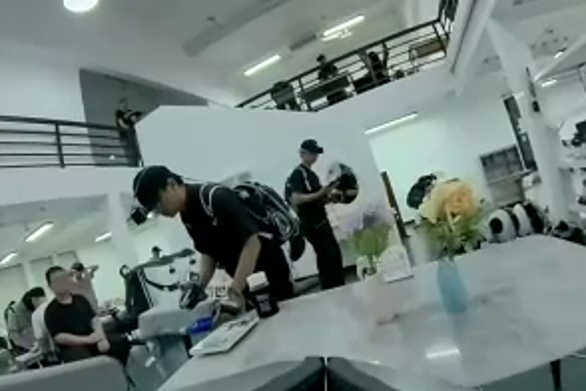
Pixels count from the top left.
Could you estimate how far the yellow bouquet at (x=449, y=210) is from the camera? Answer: 57.6 cm
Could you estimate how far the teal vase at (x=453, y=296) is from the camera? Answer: 64.0 cm
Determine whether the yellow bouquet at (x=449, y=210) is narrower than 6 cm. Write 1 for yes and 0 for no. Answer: 0
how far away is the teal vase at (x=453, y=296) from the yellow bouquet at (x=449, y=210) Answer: 20.7 cm
